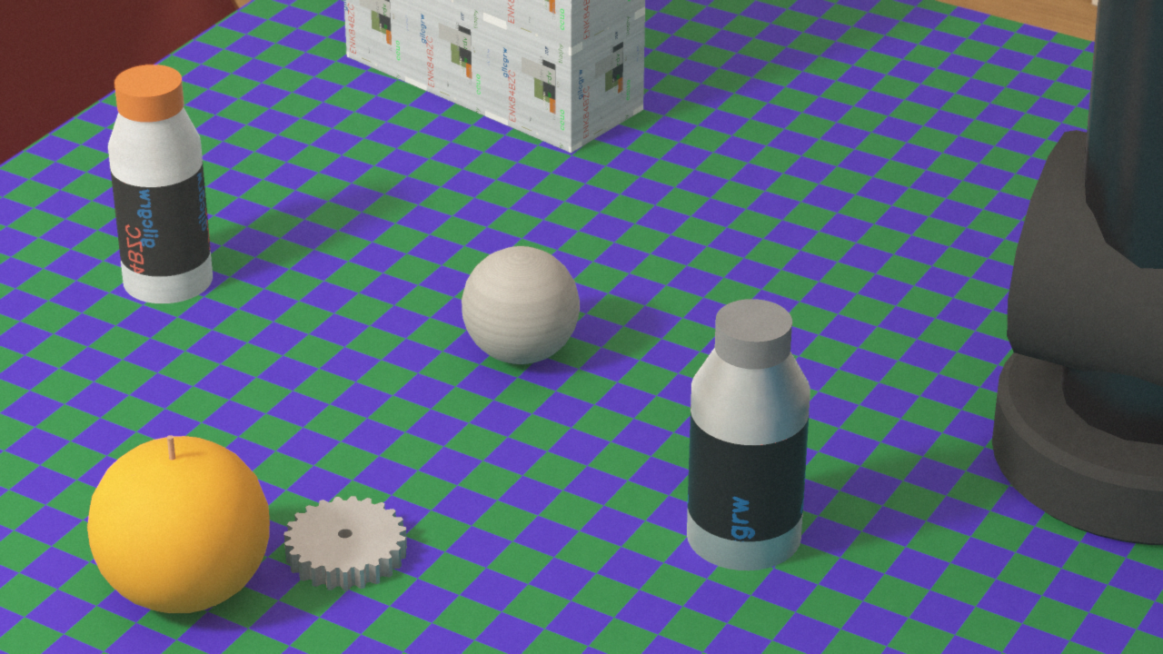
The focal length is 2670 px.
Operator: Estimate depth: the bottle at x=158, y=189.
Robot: 121.5 cm
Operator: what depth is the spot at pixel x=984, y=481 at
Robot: 113.8 cm
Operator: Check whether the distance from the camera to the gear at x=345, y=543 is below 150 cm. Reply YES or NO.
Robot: YES
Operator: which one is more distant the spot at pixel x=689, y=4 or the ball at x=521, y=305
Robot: the spot at pixel x=689, y=4
